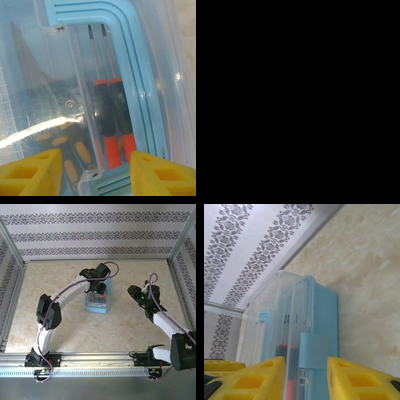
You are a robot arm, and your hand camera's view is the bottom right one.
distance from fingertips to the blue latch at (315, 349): 5.2 inches
